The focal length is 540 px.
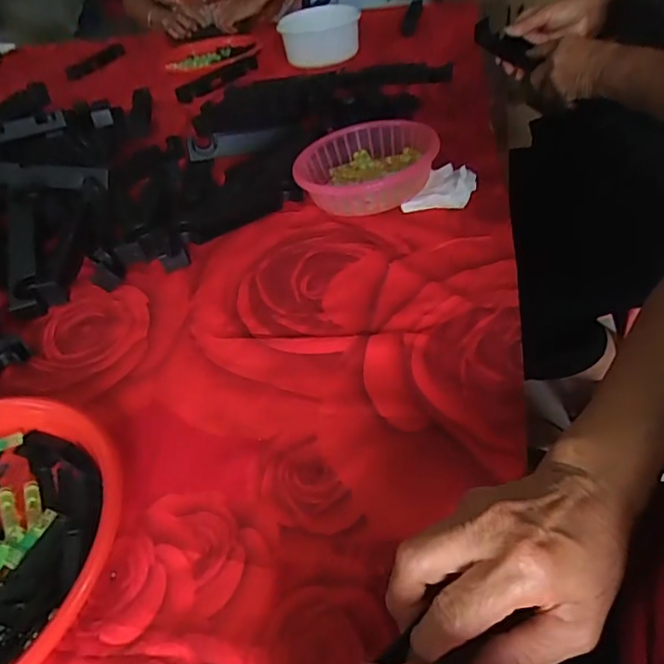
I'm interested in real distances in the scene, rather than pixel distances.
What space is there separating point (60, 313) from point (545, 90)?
685 millimetres

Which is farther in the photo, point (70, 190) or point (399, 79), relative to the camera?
point (399, 79)

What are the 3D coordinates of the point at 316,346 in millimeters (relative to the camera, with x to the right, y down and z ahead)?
(-14, 13, 479)

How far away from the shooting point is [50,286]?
0.577 metres

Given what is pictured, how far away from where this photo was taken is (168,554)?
1.161 ft

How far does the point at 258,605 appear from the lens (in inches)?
12.70

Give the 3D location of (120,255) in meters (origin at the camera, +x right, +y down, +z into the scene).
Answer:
(-0.223, -0.081, 0.572)

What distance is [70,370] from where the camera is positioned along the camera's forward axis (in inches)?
19.98

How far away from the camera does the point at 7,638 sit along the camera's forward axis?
32.5 cm

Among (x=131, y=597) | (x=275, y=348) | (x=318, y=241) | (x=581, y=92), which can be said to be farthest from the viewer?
(x=581, y=92)

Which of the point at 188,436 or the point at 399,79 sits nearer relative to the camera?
the point at 188,436

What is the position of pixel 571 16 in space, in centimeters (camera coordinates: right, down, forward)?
(32.5, -42.8, 73.6)

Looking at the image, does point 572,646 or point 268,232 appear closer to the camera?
point 572,646

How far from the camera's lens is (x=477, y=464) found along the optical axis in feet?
1.207

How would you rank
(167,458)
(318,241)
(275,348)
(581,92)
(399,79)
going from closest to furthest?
(167,458) → (275,348) → (318,241) → (581,92) → (399,79)

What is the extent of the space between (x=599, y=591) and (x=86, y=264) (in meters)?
0.583

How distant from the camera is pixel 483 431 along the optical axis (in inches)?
15.21

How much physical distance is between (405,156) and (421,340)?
31.8cm

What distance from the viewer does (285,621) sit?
0.314m

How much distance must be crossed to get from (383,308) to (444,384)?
0.367ft

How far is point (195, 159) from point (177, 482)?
19.99 inches

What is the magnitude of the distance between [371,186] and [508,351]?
24.5 cm

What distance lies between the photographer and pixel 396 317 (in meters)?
0.492
